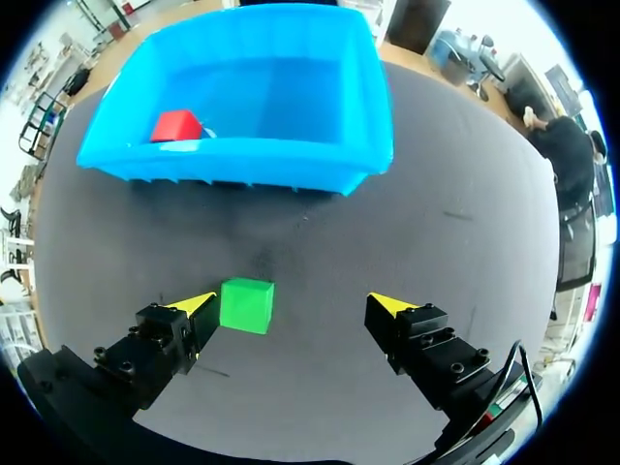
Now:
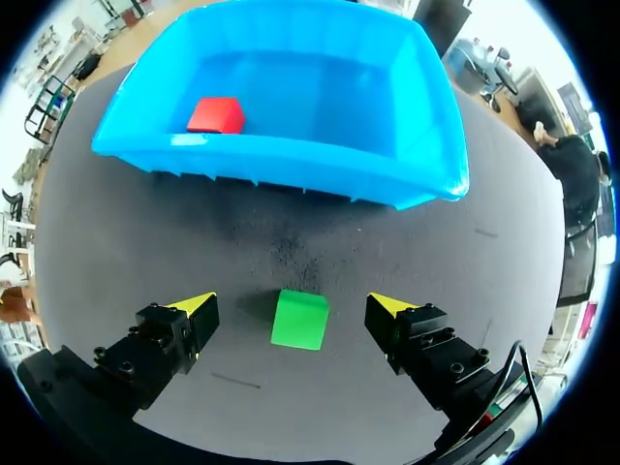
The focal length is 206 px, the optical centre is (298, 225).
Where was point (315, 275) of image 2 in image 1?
[265, 264]
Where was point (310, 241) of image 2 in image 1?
[260, 232]
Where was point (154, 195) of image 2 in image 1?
[133, 201]
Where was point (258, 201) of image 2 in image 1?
[217, 198]
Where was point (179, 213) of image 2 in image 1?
[153, 215]
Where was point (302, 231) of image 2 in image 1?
[253, 222]
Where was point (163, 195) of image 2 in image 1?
[139, 201]
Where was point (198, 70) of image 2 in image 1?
[167, 86]
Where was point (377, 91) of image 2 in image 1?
[327, 85]
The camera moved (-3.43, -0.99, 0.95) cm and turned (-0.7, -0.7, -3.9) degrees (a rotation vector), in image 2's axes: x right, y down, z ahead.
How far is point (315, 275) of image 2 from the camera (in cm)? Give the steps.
Match in image 1: (265, 264)
Lens distortion: small
With the camera's turn undone = (265, 264) rotated by (0.7, 0.7, 3.9) degrees = (265, 259)
Parallax in x = 265 - 315 = -50 px
Pixels from centre = 265 - 298 = -33 px
Depth = (focal length · move right - pixels from centre · move ahead) / parallax = (206 · (-3.43) - (-33) · 0.95) / (-50) = (-706.58 - (-31.35)) / (-50) = -675.23 / (-50) = 13.5 cm
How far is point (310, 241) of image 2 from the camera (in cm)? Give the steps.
Match in image 1: (260, 232)
Lens distortion: small
With the camera's turn undone = (260, 232) rotated by (0.7, 0.7, 3.9) degrees = (262, 227)
Parallax in x = 262 - 310 = -48 px
Pixels from centre = 262 - 298 = -36 px
Depth = (focal length · move right - pixels from centre · move ahead) / parallax = (206 · (-3.43) - (-36) · 0.95) / (-48) = (-706.58 - (-34.2)) / (-48) = -672.38 / (-48) = 14.0 cm
